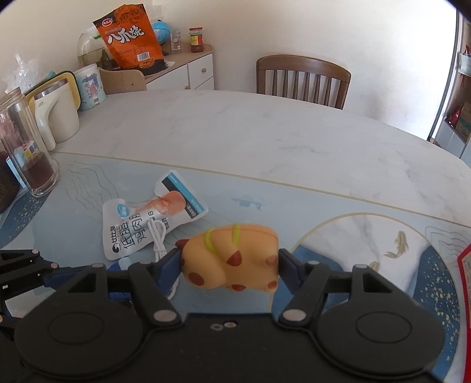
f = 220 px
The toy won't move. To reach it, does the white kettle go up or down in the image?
down
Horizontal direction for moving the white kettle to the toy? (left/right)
right
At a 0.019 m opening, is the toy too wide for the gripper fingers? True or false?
True.
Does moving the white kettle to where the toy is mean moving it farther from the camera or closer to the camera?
closer
